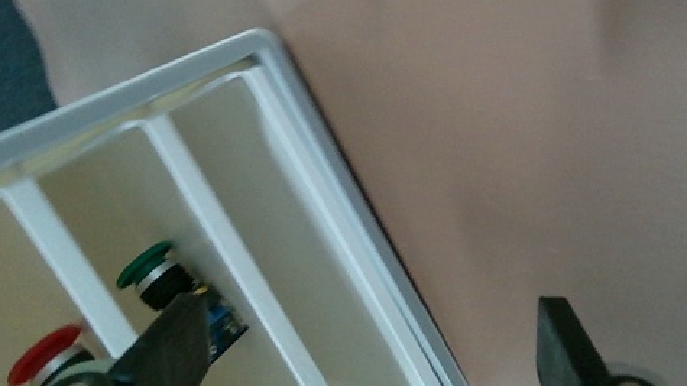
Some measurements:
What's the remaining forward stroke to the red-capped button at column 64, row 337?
128 mm.
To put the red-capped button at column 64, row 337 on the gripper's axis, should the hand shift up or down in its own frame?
Down.
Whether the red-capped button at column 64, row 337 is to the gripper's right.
No.
